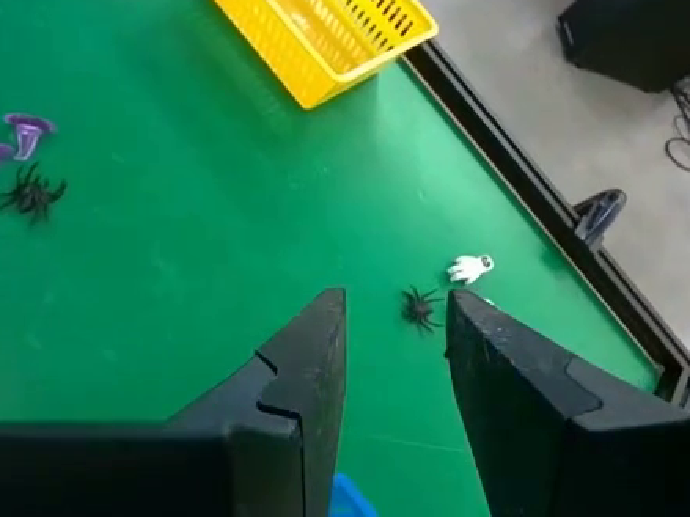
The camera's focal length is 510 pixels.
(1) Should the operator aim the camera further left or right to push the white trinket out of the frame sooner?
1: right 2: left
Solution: 2
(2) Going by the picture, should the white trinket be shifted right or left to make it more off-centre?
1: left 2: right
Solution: 2
